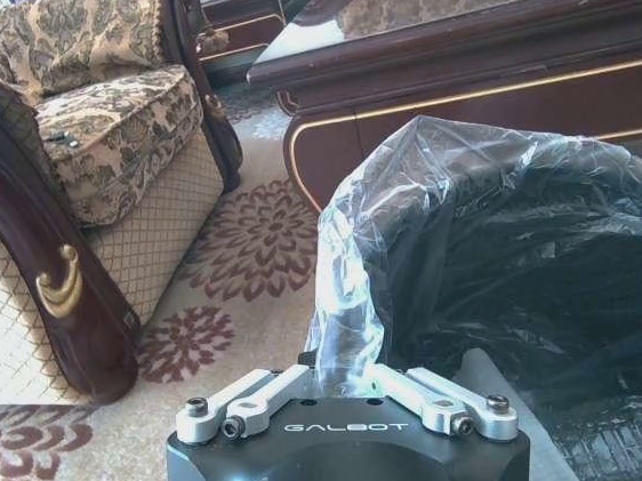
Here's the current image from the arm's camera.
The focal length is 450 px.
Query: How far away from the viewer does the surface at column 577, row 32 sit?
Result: 21.7 in
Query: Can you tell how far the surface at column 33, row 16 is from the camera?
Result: 50.1 in
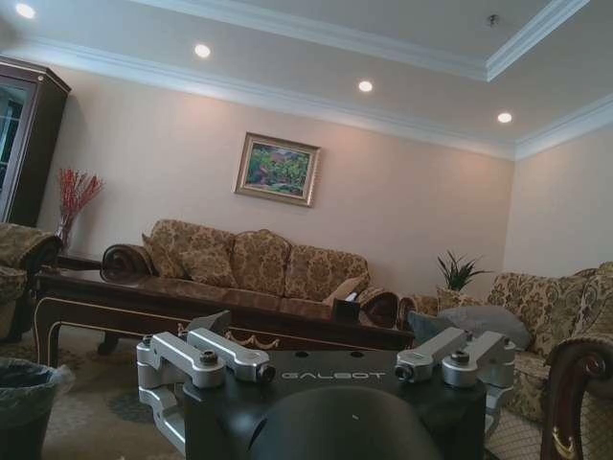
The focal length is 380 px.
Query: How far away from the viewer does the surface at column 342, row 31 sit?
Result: 119.7 in
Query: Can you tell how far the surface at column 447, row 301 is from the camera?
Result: 103.8 in
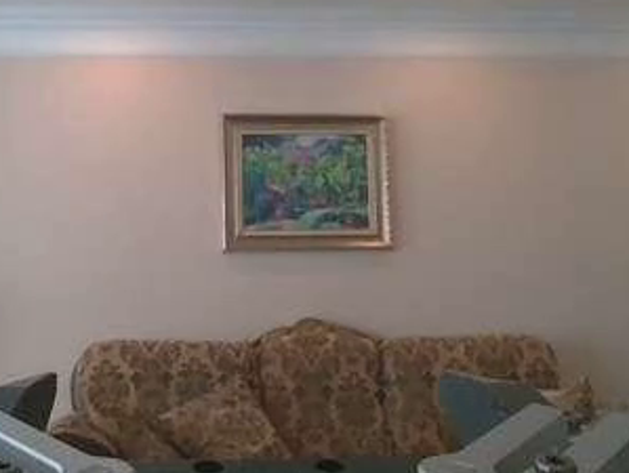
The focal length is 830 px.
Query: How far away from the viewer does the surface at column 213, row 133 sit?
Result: 155.8 in
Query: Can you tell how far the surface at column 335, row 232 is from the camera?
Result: 158.0 in
